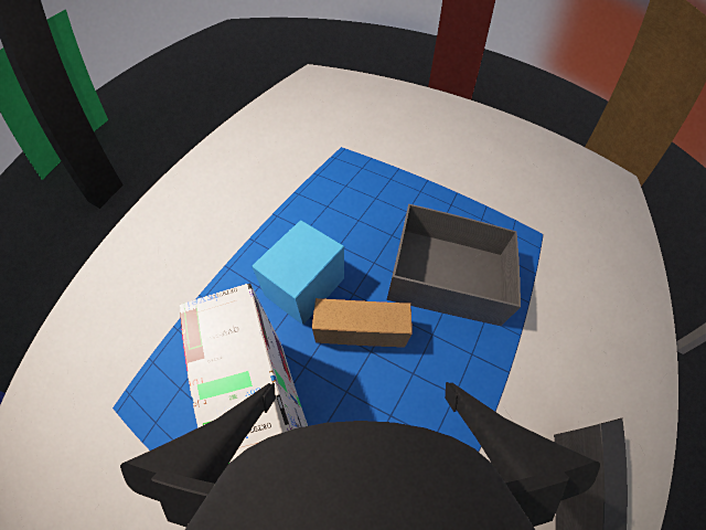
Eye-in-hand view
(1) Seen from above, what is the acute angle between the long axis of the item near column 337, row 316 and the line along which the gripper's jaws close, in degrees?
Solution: 3
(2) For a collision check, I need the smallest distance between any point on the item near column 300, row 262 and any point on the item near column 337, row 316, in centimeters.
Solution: 0.5
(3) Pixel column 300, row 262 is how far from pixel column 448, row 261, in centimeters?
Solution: 17.5
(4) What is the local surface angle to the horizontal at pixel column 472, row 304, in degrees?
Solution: 90
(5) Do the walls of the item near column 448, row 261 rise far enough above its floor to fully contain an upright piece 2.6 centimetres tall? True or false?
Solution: true
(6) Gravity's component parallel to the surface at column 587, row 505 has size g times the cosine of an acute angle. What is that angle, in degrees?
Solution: 0
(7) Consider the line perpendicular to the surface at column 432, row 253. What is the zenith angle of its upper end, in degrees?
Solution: 0
